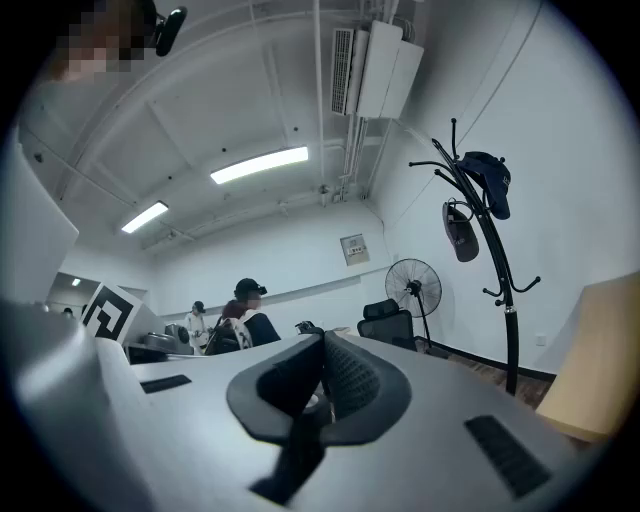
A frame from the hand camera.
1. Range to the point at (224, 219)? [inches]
Maybe 109.6 in.
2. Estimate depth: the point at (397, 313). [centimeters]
Approximately 138.1 cm.
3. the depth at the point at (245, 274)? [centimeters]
Somewhere near 284.5 cm.
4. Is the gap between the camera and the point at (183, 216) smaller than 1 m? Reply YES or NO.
NO.
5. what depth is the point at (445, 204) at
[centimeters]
It's 63.6 cm away.
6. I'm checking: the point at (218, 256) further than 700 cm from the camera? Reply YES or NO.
NO.
